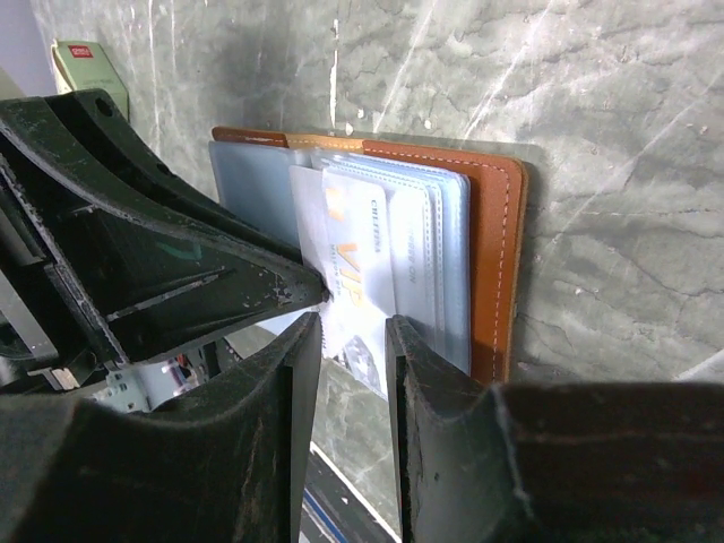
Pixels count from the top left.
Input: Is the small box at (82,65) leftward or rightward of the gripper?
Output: left
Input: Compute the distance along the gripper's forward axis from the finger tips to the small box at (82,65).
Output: 8.9 inches
